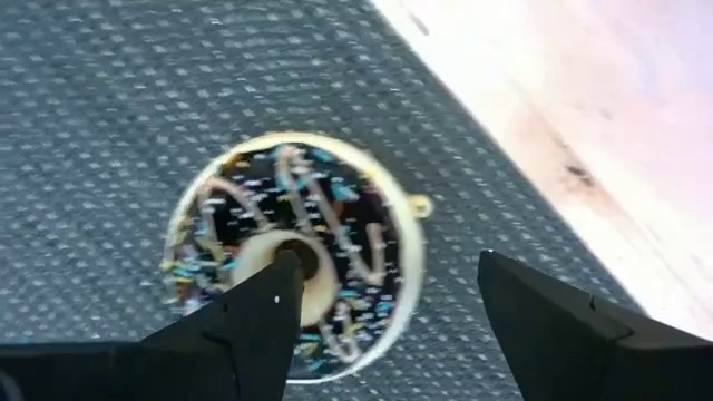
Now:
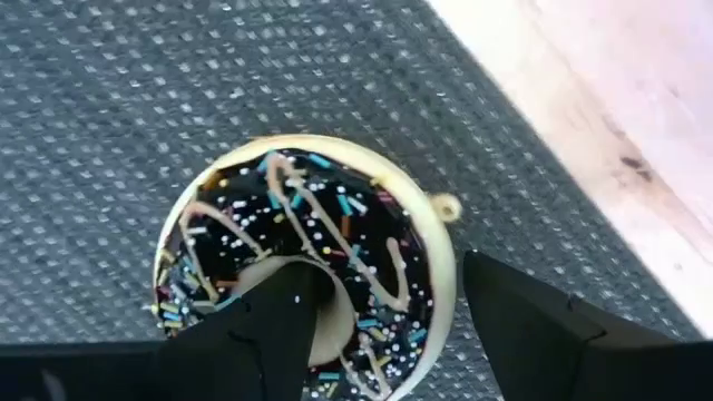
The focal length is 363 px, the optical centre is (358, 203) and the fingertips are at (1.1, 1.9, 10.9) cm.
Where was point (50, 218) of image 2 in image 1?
[61, 205]
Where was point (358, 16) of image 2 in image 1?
[324, 26]
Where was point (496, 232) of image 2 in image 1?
[467, 226]
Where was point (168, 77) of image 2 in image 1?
[167, 79]
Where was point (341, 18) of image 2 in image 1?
[311, 29]
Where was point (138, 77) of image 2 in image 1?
[141, 80]
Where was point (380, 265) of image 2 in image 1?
[364, 245]
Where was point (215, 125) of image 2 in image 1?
[208, 119]
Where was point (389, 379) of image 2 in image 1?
[360, 342]
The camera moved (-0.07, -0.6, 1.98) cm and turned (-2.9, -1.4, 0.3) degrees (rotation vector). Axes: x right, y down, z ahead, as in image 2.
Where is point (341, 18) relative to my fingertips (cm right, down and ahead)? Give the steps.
In image 1: (311, 29)
Lens distortion: too large to triangulate
Estimated depth ≈ 9.6 cm
Right of the camera = (x - centre x) * depth / focal length = (341 - 358) * 9.6 / 363 = -0.4 cm
Down from the camera = (y - centre y) * depth / focal length = (18 - 203) * 9.6 / 363 = -4.9 cm
From the fingertips = (right, down, depth) - fingertips = (-0.4, -4.9, 9.6) - (1.1, 1.9, 10.9) = (-1.5, -6.8, -1.3) cm
Would closing now pinch that exact spot? no
